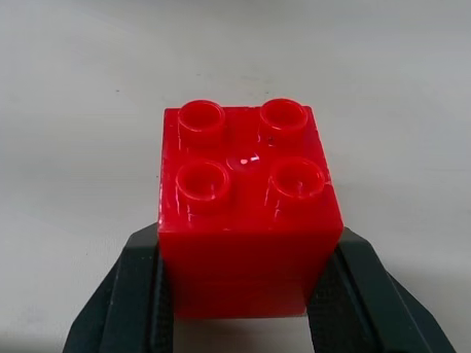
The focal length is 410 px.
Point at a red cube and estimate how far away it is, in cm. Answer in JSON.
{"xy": [251, 219], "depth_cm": 6.8}
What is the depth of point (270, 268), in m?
0.075
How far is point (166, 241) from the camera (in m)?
0.070
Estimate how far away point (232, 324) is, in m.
0.090
